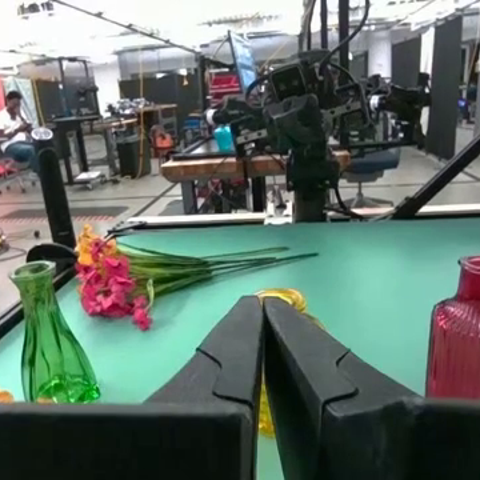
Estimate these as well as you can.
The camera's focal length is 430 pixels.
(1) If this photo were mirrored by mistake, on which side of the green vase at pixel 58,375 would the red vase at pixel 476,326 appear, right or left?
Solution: left
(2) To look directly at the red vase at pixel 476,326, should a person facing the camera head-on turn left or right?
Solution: left
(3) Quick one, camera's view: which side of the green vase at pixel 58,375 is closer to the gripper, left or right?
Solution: right
